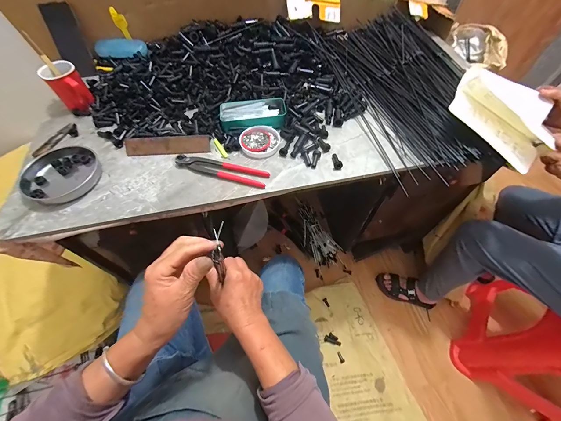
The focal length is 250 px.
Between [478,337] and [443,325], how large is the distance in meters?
0.209

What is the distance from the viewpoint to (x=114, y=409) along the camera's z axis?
11.91 inches

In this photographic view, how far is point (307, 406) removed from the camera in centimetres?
32.4

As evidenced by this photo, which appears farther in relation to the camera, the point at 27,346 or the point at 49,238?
the point at 27,346

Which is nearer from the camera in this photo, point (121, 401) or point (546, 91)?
point (121, 401)

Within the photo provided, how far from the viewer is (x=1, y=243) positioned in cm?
48.4

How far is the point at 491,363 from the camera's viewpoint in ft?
3.115

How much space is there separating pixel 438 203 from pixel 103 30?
1269mm

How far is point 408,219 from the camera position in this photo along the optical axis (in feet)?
3.341

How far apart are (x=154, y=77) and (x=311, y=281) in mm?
1031

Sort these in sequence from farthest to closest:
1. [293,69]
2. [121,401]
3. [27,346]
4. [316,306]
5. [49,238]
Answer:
[316,306] > [27,346] > [293,69] > [49,238] > [121,401]

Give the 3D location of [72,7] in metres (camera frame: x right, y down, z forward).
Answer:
(-0.599, -0.584, 0.729)

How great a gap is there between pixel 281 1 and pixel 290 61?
24.2cm

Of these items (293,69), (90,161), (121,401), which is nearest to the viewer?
(121,401)

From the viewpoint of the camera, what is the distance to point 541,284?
697mm

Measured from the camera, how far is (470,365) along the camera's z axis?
1030 millimetres

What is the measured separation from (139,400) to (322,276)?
0.934m

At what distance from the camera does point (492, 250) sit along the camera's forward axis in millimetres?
737

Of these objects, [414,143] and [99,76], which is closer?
[414,143]

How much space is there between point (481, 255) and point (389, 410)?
66.8cm

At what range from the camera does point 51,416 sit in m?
0.271

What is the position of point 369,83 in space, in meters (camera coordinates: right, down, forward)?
(0.243, -0.345, 0.688)

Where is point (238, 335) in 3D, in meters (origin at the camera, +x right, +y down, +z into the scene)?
(-0.062, 0.186, 0.376)
